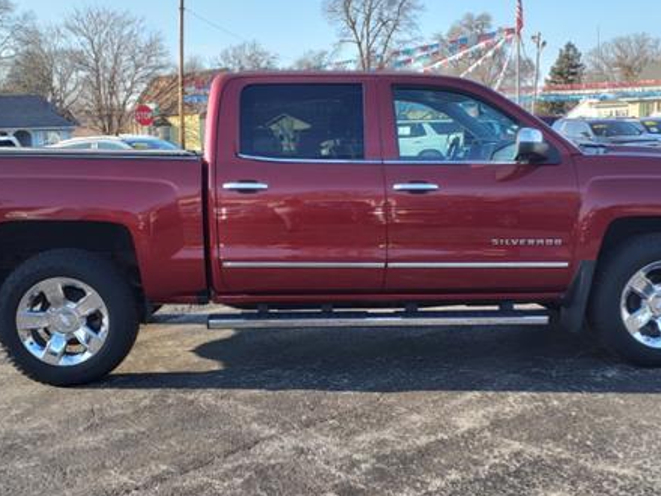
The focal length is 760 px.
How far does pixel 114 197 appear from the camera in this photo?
478 centimetres

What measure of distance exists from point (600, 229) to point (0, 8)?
84.2 m

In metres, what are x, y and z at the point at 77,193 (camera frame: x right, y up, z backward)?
(-1.59, 0.34, -4.76)

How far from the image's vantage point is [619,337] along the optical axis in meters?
4.99

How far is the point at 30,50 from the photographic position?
239ft

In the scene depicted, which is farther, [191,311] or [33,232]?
[191,311]

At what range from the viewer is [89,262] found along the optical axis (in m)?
4.90

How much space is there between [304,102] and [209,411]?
6.75 ft

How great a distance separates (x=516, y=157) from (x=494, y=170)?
0.51ft

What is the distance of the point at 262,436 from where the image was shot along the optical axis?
410 centimetres

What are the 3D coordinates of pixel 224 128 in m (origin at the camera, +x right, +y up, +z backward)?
(-0.68, 0.77, -4.91)

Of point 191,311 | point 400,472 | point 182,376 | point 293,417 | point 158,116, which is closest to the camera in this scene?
point 400,472

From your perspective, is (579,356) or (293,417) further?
(579,356)

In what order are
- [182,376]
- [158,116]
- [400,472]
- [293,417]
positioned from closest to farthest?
1. [400,472]
2. [293,417]
3. [182,376]
4. [158,116]

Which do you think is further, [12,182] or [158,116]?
[158,116]

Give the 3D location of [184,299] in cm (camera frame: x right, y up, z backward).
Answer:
(-97, -34, -503)

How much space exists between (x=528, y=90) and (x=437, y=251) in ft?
190

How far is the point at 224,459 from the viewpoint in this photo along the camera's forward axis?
3837mm

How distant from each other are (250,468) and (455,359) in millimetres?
2166

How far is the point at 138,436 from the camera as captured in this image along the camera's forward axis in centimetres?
417

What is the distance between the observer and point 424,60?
2832 cm

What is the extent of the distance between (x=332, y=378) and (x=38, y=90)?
72.1 meters

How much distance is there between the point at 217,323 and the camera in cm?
492
